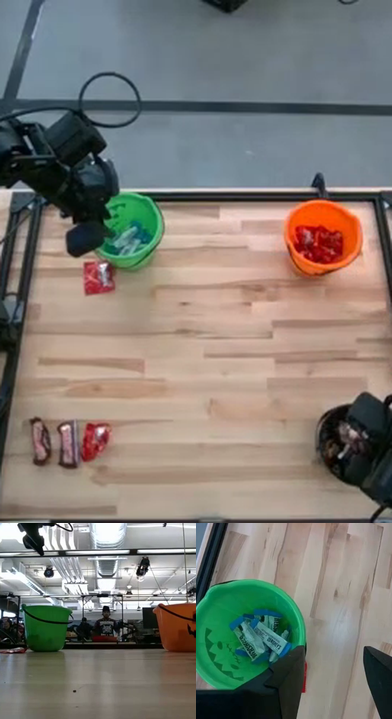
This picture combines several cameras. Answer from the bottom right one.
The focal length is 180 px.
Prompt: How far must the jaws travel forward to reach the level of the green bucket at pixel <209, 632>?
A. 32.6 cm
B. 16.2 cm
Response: B.

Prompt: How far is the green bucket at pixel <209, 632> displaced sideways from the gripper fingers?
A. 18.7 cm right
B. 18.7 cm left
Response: B.

